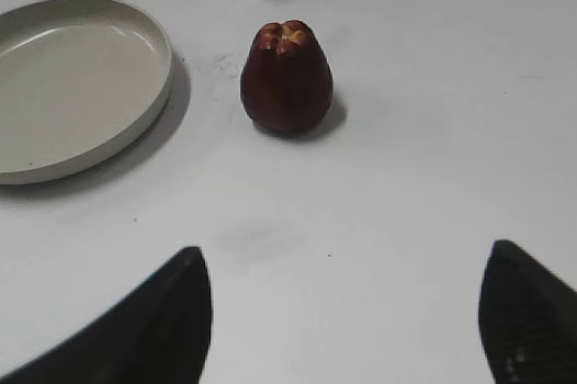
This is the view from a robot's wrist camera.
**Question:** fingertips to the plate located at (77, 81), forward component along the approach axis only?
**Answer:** About 14.3 inches.

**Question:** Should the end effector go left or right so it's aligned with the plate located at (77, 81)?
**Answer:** Left.

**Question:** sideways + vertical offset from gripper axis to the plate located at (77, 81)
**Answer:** Left 8.8 inches, down 1.8 inches.

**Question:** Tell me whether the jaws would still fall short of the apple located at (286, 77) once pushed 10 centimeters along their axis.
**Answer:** Yes.

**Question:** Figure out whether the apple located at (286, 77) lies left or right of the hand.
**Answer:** Left.

